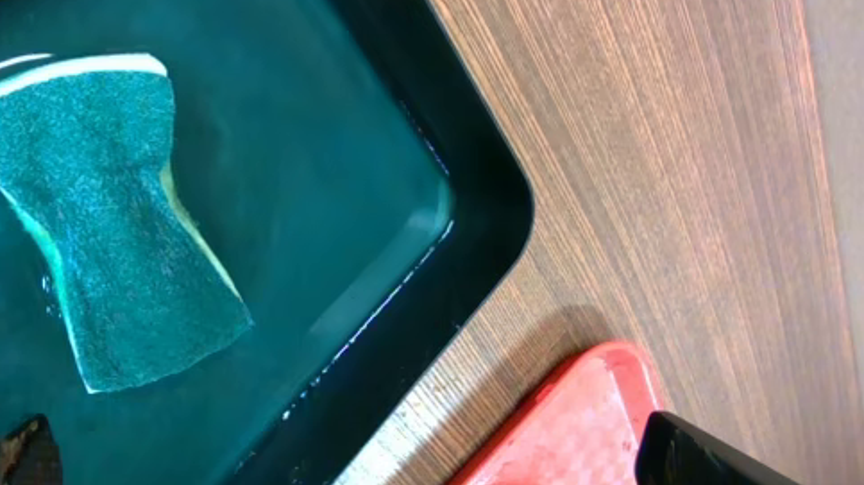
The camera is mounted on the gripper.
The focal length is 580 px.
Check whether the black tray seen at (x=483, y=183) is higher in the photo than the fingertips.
Yes
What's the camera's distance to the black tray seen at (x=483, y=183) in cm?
Approx. 23.5 centimetres
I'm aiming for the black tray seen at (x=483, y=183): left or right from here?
Right
